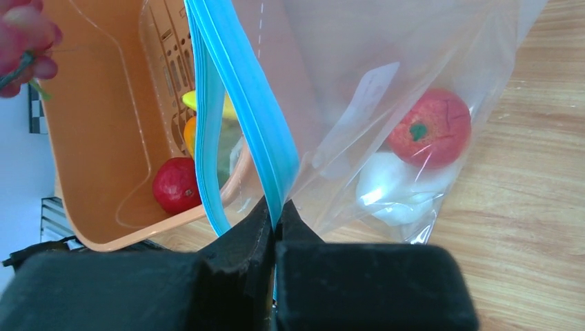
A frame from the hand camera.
Guess how far the spot at <101, 243> is from the lens. A rough figure will do. 12 inches
Give the 3D distance separating the spot at <166, 227> and the spot at <448, 121>. A rough figure will do. 11 inches
For this image, is the spot at <448, 121> less than 5 inches away from the camera? (yes/no) no
For the log: distance between the spot at <345, 81> and the spot at <372, 169>? A rough figure will do. 4 inches
How far away does the spot at <116, 245> sit from the point where this was shot? A rough figure will do. 10 inches
Of the two, the spot at <275, 29> and the spot at <166, 227>, which is closest to the camera? the spot at <166, 227>
Distance of the spot at <372, 169> from the lens? A rough figure will do. 12 inches
